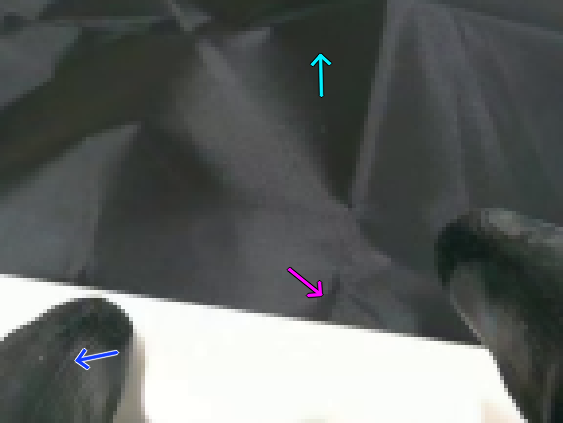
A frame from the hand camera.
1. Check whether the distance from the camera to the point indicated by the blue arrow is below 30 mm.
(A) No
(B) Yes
A
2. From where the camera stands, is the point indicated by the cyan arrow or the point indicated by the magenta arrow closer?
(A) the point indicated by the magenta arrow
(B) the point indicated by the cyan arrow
A
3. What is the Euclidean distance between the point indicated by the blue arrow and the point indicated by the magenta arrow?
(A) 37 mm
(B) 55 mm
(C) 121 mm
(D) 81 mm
D
